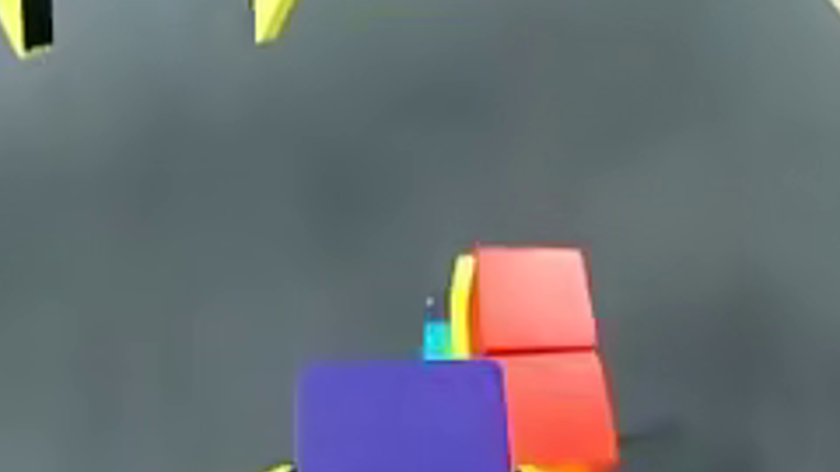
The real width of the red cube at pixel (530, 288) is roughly 3 centimetres.
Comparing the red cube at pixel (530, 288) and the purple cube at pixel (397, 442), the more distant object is the red cube.
